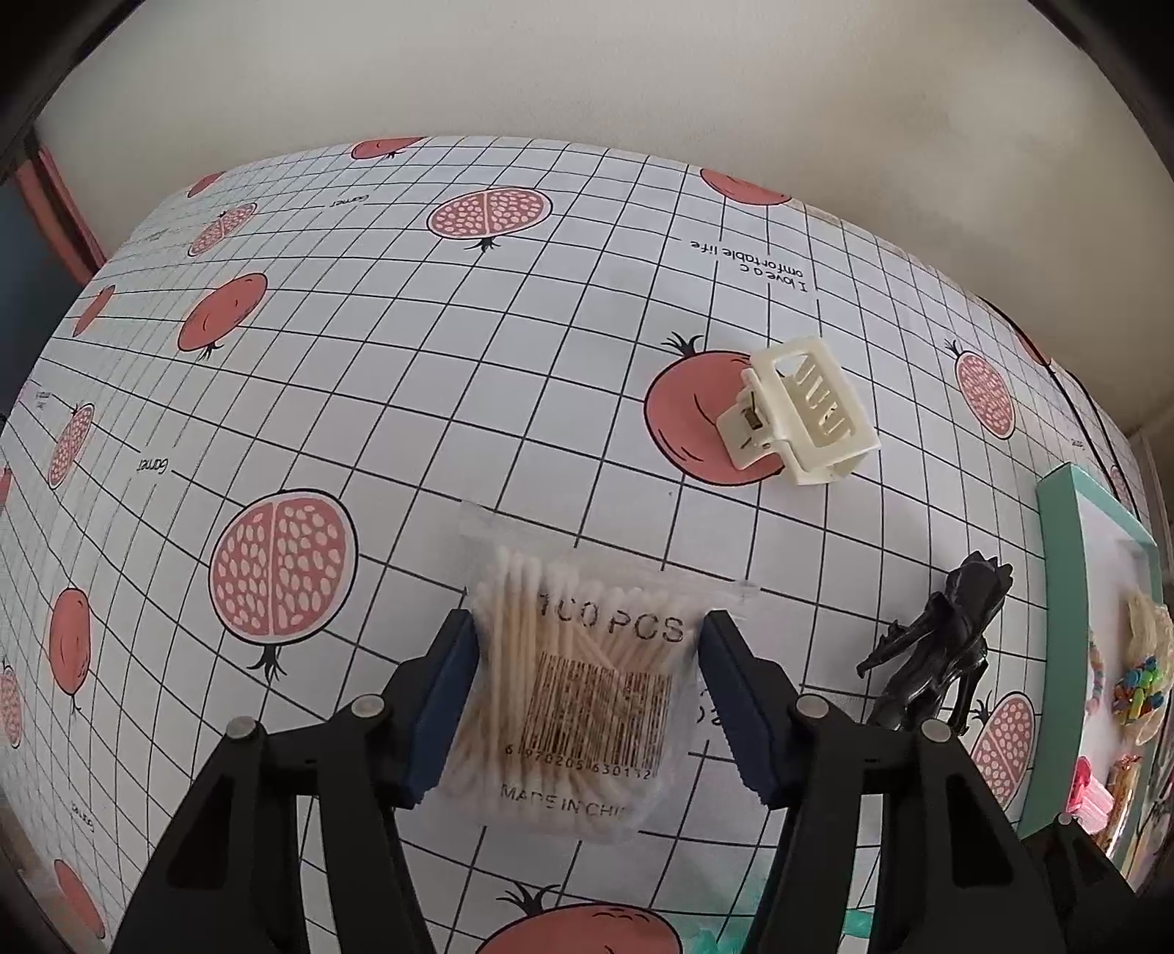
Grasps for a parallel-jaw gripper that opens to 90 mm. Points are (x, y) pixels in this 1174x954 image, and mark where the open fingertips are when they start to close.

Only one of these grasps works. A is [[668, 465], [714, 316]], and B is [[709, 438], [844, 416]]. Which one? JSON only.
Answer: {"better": "B", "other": "misses"}

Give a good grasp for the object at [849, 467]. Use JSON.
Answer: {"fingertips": [[736, 359], [853, 497]]}

